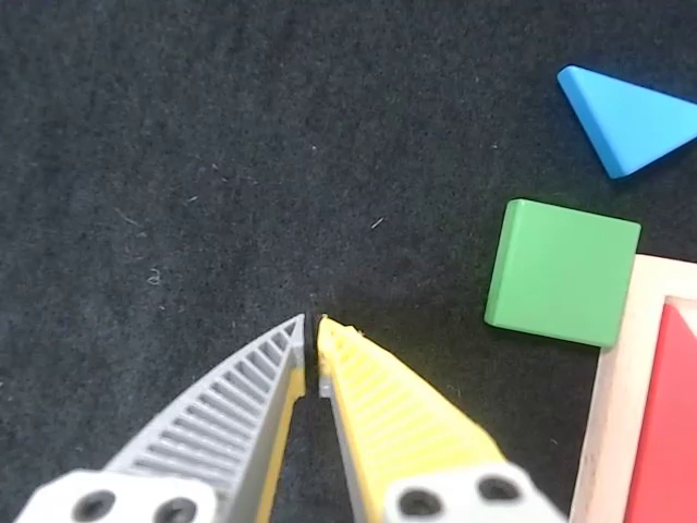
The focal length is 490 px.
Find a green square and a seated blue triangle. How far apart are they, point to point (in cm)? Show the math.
Green square: pixel (564, 260), depth ≈ 13.5 cm
Seated blue triangle: pixel (635, 124), depth ≈ 13.8 cm
Gap across the image ≈ 4.3 cm
Depth gap = 13.8 − 13.5 = 0.3 cm
Straight-line distance = √(gap across the image² + depth gap²) = √(4.3² + 0.3²) = 4.3 cm
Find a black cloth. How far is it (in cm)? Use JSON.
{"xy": [207, 157], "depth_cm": 14.2}
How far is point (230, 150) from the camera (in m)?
0.142
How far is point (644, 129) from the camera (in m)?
0.138
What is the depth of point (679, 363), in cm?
13.8
